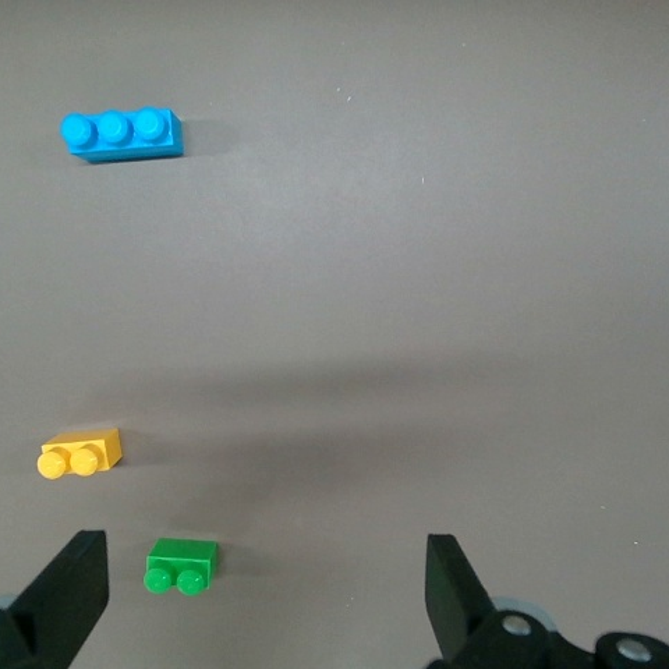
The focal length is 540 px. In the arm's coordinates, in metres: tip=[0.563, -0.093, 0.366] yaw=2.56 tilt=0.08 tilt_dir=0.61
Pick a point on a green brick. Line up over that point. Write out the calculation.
Green brick: pixel (183, 563)
Going straight down, the gripper lands at: (305, 340)
Error right in the image ≈ -0.123 m
Error up in the image ≈ -0.211 m
Image right, in the arm's axes = (cos(yaw), sin(yaw)) = (cos(2.56), sin(2.56)) = (-0.836, 0.549)
Image up, in the arm's axes = (-sin(yaw), cos(yaw)) = (-0.549, -0.836)
Move = error right × image right + error up × image up = -0.123 × (-0.836, 0.549) + (-0.211) × (-0.549, -0.836) = (0.219, 0.109) m
New position = tip + move = (0.563, -0.093) + (0.219, 0.109) = (0.782, 0.016) m
Distance to move = √(0.219² + 0.109²) = 0.245 m
Lined up before moving (within 0.02 m)? 0.245 ≥ 0.02, so no
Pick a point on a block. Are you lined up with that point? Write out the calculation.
Block: pixel (114, 135)
Going straight down, the gripper lands at: (305, 340)
Error right in the image ≈ -0.157 m
Error up in the image ≈ 0.189 m
Image right, in the arm's axes = (cos(yaw), sin(yaw)) = (cos(2.56), sin(2.56)) = (-0.836, 0.549)
Image up, in the arm's axes = (-sin(yaw), cos(yaw)) = (-0.549, -0.836)
Move = error right × image right + error up × image up = -0.157 × (-0.836, 0.549) + 0.189 × (-0.549, -0.836) = (0.027, -0.244) m
New position = tip + move = (0.563, -0.093) + (0.027, -0.244) = (0.590, -0.337) m
Distance to move = √(0.027² + (-0.244)²) = 0.245 m
Lined up (within 0.02 m)? 0.245 ≥ 0.02, so no
